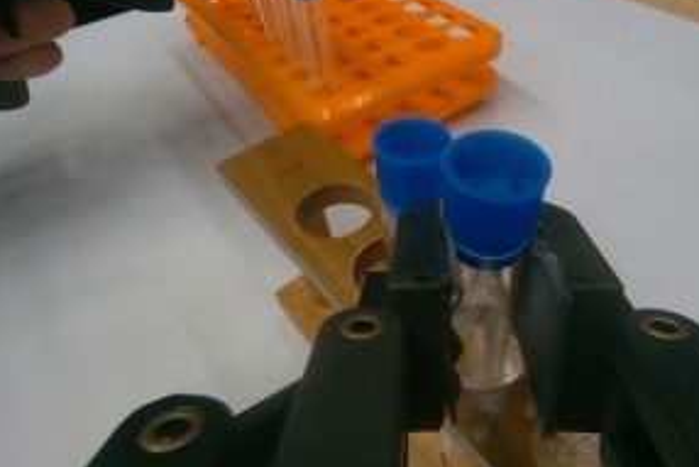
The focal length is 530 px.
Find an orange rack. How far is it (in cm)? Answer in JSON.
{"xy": [416, 52], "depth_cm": 29.1}
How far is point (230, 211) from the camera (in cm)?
28.2
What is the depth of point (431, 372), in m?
0.077
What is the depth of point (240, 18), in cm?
34.5
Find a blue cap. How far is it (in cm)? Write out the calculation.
Position in the image: (497, 167)
Edges: (497, 130), (497, 267)
Size in pixels = 267 − 130 = 137 px
Actual size ≈ 2.1 cm
Depth = focal length × actual size / size in pixels = 530 × 2.1 / 137 = 8.1 cm
